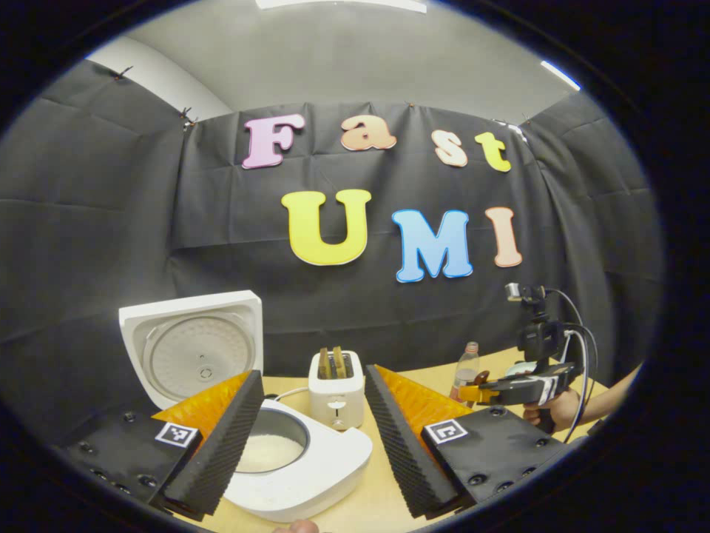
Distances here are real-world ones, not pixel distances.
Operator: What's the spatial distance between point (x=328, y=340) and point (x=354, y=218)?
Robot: roughly 22.3 inches
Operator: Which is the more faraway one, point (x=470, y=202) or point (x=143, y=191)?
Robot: point (x=470, y=202)
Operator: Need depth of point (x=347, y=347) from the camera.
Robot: roughly 36.7 inches
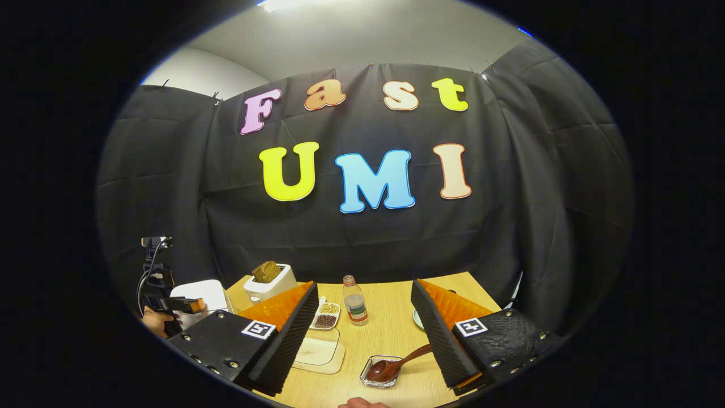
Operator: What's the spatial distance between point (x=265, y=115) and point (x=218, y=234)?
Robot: roughly 32.9 inches
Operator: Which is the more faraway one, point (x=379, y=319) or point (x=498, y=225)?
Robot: point (x=498, y=225)
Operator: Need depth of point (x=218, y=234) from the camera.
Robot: roughly 32.4 inches
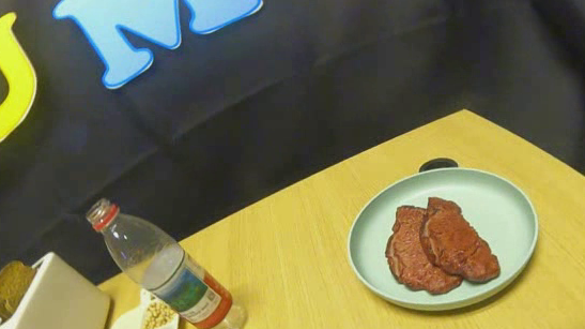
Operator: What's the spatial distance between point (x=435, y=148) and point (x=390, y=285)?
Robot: roughly 11.3 inches
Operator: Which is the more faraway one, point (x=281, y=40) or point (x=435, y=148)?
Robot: point (x=281, y=40)
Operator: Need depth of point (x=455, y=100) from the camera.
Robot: roughly 26.9 inches
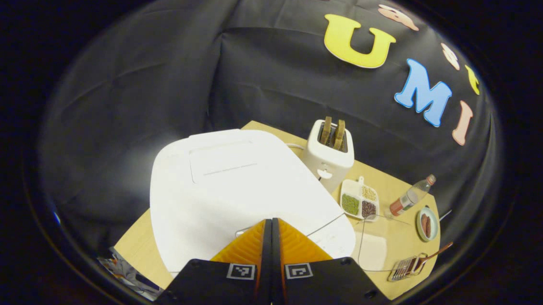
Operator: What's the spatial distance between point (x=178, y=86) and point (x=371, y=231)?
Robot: roughly 41.9 inches
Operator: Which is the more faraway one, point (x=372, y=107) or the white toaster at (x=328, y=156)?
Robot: point (x=372, y=107)
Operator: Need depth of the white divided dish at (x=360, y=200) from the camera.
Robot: roughly 18.5 inches
